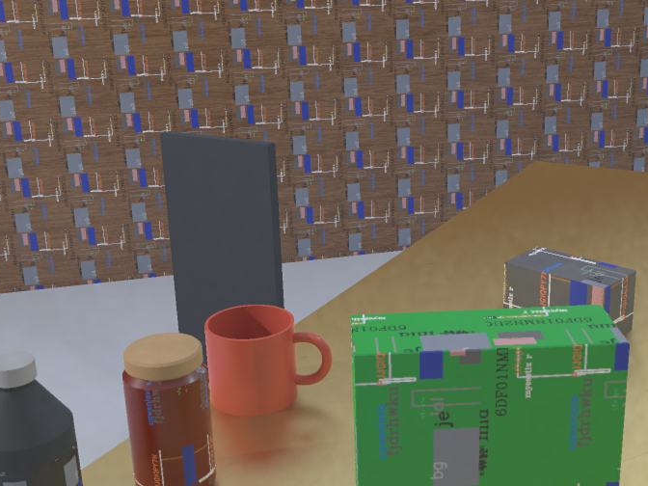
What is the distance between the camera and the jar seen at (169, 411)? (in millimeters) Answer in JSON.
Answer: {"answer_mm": 744}
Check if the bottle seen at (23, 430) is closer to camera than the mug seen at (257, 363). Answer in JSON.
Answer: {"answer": true}
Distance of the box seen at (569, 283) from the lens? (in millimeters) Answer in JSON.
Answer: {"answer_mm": 1015}
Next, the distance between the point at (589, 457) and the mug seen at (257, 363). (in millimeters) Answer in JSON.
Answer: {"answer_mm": 387}
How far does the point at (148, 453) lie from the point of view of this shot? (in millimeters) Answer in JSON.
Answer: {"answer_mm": 758}
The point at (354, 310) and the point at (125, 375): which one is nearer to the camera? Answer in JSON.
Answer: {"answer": "point at (125, 375)"}
